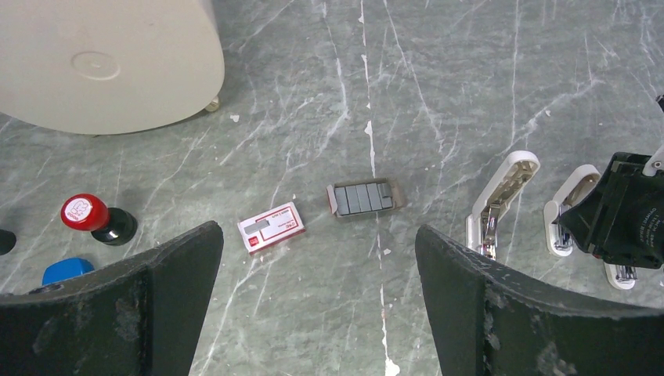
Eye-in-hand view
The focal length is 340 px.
(1) What's the real length of the box at (275, 225), longest dimension? Use cm.
Solution: Approximately 6.7 centimetres
(2) how wide the box at (275, 225) is? Use cm.
Solution: Approximately 3.7 centimetres
